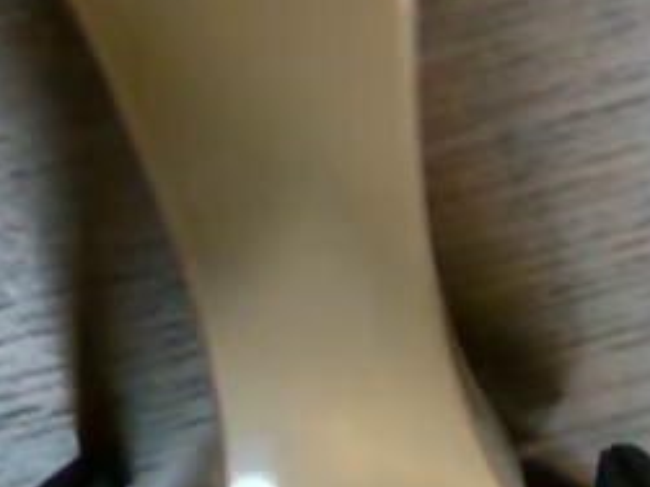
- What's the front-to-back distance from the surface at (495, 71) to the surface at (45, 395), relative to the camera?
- 0.021 m
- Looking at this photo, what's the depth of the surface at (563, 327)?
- 0.088 m
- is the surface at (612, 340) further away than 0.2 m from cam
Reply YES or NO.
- NO
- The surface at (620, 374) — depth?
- 0.095 m
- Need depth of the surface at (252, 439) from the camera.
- 0.076 m
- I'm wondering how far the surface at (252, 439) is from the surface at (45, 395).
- 0.026 m
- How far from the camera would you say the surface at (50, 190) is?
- 0.072 m
